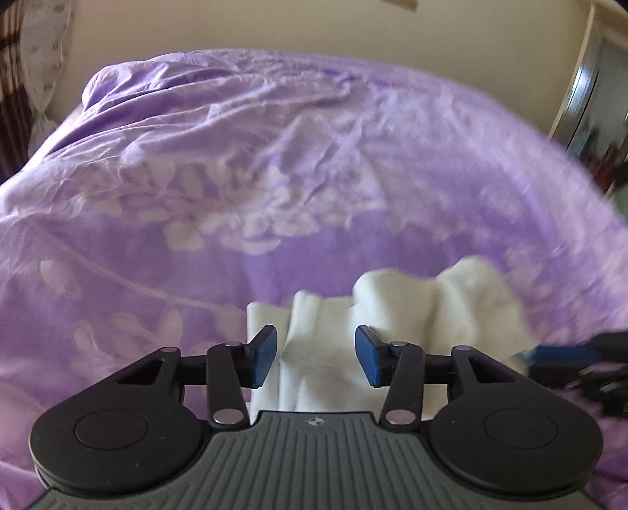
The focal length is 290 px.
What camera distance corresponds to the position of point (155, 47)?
1.032m

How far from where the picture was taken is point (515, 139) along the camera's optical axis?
23.41 inches

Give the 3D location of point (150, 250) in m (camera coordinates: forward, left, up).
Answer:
(0.199, 0.126, 0.009)

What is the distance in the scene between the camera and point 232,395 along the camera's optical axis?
2.65 inches

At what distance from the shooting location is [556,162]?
1.831 ft

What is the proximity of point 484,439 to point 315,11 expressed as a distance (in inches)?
69.37

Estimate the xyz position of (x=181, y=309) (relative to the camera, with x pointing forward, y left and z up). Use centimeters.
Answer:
(18.1, 9.0, -3.2)

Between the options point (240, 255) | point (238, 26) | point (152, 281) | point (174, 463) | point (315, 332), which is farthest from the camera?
point (238, 26)

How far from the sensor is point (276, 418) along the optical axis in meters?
0.061

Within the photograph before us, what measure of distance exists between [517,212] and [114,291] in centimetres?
50.1

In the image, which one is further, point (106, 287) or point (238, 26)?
point (238, 26)

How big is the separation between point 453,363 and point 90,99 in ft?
2.207

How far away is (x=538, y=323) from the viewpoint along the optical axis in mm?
243

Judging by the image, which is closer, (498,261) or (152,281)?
(152,281)

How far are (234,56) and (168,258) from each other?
2.307 ft

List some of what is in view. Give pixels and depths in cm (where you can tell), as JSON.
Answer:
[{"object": "mirrored door", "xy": [597, 118]}, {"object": "purple flowered bedspread", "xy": [275, 177], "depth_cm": 28.6}]

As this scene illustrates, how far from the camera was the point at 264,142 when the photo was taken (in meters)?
0.323

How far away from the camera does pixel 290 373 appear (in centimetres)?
13.4
